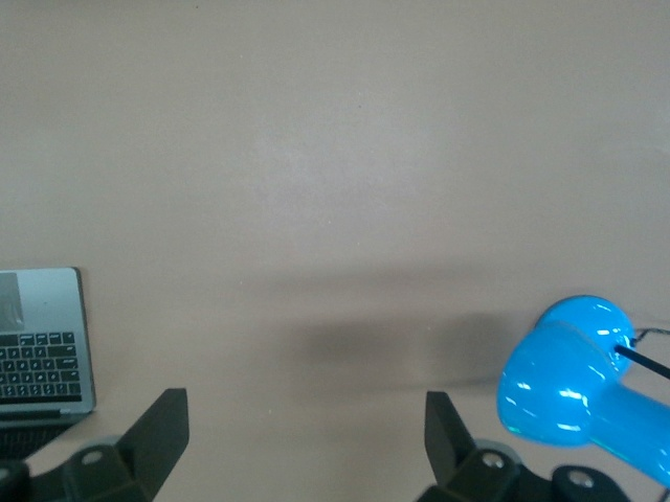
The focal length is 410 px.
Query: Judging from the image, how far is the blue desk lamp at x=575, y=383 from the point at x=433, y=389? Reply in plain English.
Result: roughly 26.6 centimeters
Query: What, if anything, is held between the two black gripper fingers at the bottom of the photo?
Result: The gripper isn't holding anything.
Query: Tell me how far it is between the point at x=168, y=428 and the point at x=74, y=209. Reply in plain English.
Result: It comes to 52.9 centimeters.
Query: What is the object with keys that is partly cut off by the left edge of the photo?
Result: A laptop
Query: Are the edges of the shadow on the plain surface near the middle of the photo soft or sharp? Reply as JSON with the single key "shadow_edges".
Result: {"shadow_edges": "soft"}
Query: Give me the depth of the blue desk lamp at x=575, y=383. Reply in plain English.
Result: 31.8 centimeters, roughly.
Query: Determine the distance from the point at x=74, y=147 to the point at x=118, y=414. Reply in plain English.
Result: roughly 38.0 centimeters
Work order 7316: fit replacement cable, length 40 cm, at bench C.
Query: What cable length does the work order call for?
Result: The work order calls for a cable length of 40 cm.
